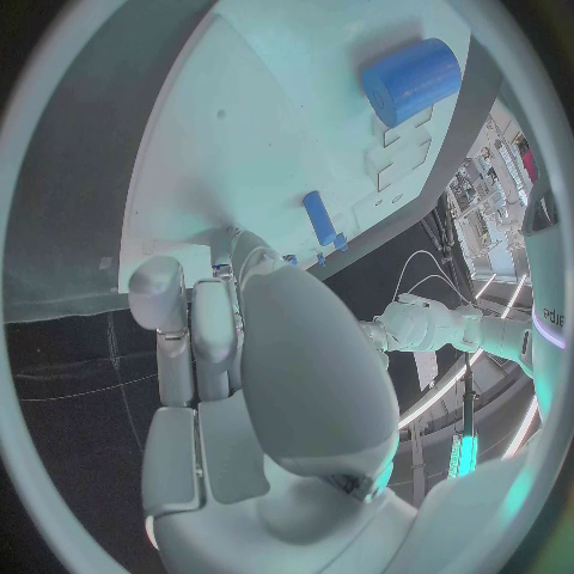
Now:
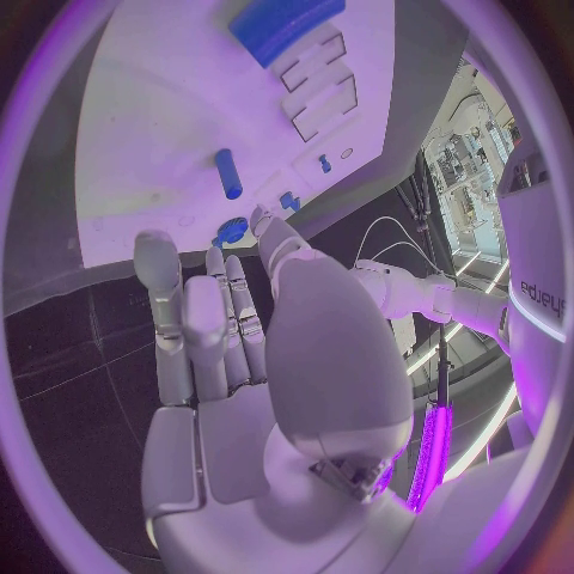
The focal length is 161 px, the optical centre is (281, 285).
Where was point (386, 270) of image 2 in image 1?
[426, 304]
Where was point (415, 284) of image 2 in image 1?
[450, 316]
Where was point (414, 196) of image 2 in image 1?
[437, 228]
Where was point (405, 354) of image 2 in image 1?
[427, 387]
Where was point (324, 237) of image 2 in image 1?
[352, 271]
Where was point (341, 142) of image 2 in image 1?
[395, 189]
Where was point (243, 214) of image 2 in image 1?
[296, 251]
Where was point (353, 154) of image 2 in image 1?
[401, 199]
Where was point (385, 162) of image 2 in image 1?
[419, 201]
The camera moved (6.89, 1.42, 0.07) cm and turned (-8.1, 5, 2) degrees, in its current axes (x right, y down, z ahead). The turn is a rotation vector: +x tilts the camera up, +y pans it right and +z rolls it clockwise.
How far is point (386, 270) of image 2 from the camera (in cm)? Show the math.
Match in image 1: (426, 304)
Lens distortion: too large to triangulate
Depth by eye: about 33.4 cm
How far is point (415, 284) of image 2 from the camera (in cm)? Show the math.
Match in image 1: (450, 316)
Lens distortion: too large to triangulate
Depth by eye: about 34.0 cm
